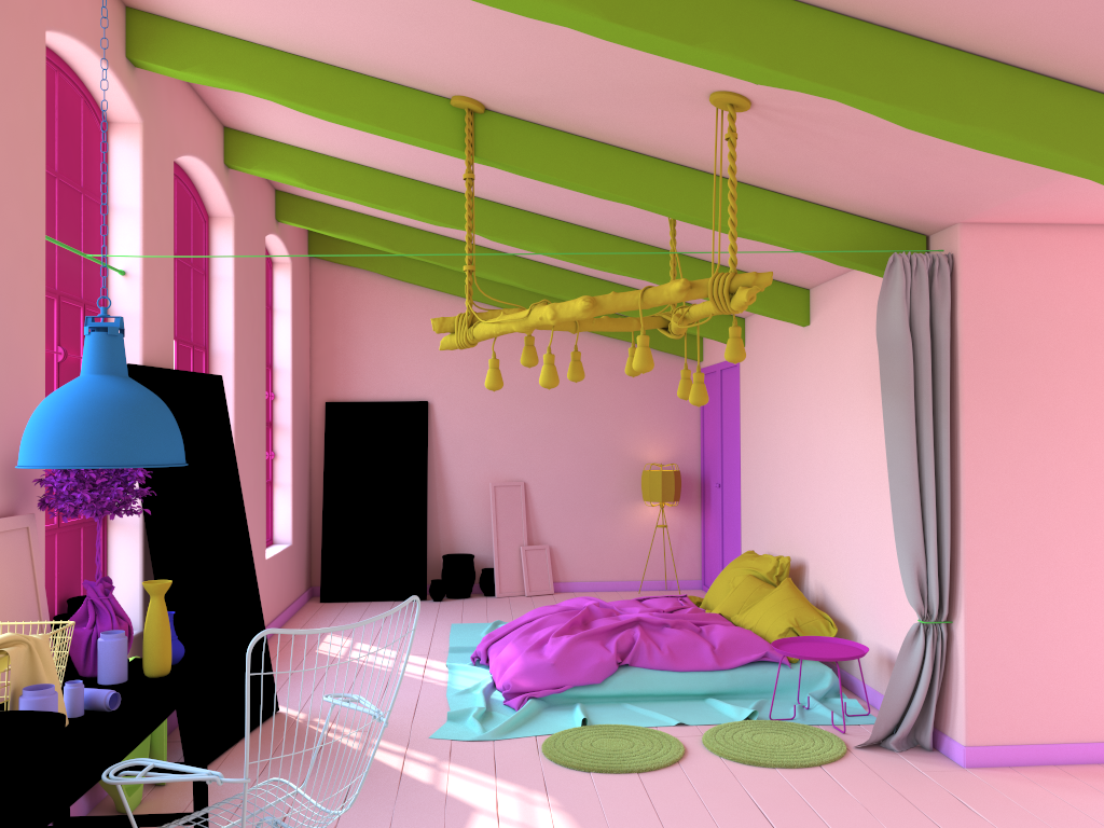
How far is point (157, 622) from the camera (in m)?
3.873
